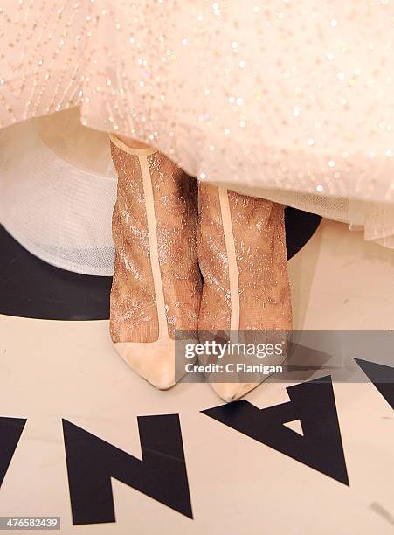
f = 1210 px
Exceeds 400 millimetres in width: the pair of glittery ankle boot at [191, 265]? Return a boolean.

False

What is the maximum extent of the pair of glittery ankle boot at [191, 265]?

In real life, the pair of glittery ankle boot at [191, 265] is about 250 millimetres long.

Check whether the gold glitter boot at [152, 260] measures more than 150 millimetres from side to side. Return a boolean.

False

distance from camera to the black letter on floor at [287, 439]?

From the lens, the black letter on floor at [287, 439] is about 1102 millimetres away.

